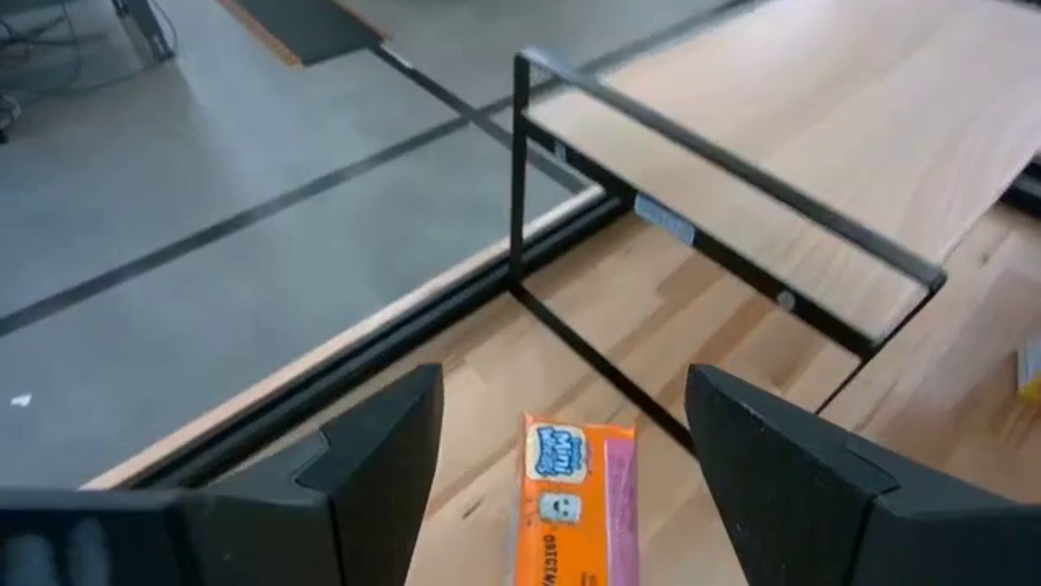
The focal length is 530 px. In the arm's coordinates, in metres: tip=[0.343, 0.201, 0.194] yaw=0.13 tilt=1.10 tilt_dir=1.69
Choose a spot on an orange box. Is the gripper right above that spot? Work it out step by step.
Orange box: at (576, 546)
Where the gripper would land: (552, 524)
Gap right in the picture ≈ 0.007 m
Gap up in the picture ≈ -0.007 m
Picture right, in the arm's axes = (cos(yaw), sin(yaw)) = (cos(0.13), sin(0.13)) = (0.992, 0.130)
Picture up, in the arm's axes = (-sin(yaw), cos(yaw)) = (-0.130, 0.992)
Move = gap right × picture right + gap up × picture up = 0.007 × (0.992, 0.130) + (-0.007) × (-0.130, 0.992) = (0.008, -0.006) m
New position = tip + move = (0.343, 0.201) + (0.008, -0.006) = (0.351, 0.195) m
Distance to move = √(0.008² + (-0.006)²) = 0.010 m
Lined up (within 0.02 m)? 0.010 < 0.02, so yes
